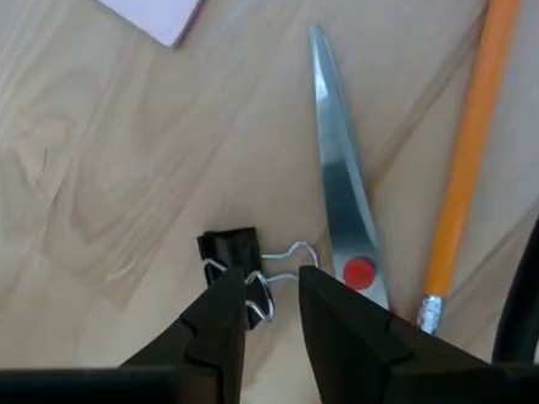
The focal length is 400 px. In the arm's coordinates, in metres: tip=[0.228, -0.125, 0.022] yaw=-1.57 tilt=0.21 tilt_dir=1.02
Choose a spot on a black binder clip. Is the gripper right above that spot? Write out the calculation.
Black binder clip: pixel (231, 250)
Spot straight below the gripper: (276, 240)
Gap right in the picture ≈ -0.016 m
Gap up in the picture ≈ -0.004 m
Picture right, in the arm's axes = (cos(yaw), sin(yaw)) = (cos(-1.57), sin(-1.57)) = (0.001, -1.000)
Picture up, in the arm's axes = (-sin(yaw), cos(yaw)) = (1.000, 0.001)
Move = gap right · picture right + gap up · picture up = -0.016 · (0.001, -1.000) + (-0.004) · (1.000, 0.001) = (-0.004, 0.016) m
New position = tip + move = (0.228, -0.125) + (-0.004, 0.016) = (0.224, -0.109) m
Length of the move = √((-0.004)² + 0.016²) = 0.016 m
Lined up (within 0.02 m)? 0.016 < 0.02, so yes
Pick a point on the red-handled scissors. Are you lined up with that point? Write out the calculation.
Red-handled scissors: pixel (344, 206)
Spot straight below the gripper: (276, 240)
Gap right in the picture ≈ 0.022 m
Gap up in the picture ≈ 0.013 m
Picture right, in the arm's axes = (cos(yaw), sin(yaw)) = (cos(-1.57), sin(-1.57)) = (0.001, -1.000)
Picture up, in the arm's axes = (-sin(yaw), cos(yaw)) = (1.000, 0.001)
Move = gap right · picture right + gap up · picture up = 0.022 · (0.001, -1.000) + 0.013 · (1.000, 0.001) = (0.013, -0.022) m
New position = tip + move = (0.228, -0.125) + (0.013, -0.022) = (0.241, -0.147) m
Length of the move = √(0.013² + (-0.022)²) = 0.026 m
Lined up (within 0.02 m)? 0.026 ≥ 0.02, so no
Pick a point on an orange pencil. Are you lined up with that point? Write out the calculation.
Orange pencil: pixel (466, 145)
Spot straight below the gripper: (276, 240)
Gap right in the picture ≈ 0.058 m
Gap up in the picture ≈ 0.034 m
Picture right, in the arm's axes = (cos(yaw), sin(yaw)) = (cos(-1.57), sin(-1.57)) = (0.001, -1.000)
Picture up, in the arm's axes = (-sin(yaw), cos(yaw)) = (1.000, 0.001)
Move = gap right · picture right + gap up · picture up = 0.058 · (0.001, -1.000) + 0.034 · (1.000, 0.001) = (0.034, -0.058) m
New position = tip + move = (0.228, -0.125) + (0.034, -0.058) = (0.262, -0.183) m
Length of the move = √(0.034² + (-0.058)²) = 0.067 m
Lined up (within 0.02 m)? 0.067 ≥ 0.02, so no
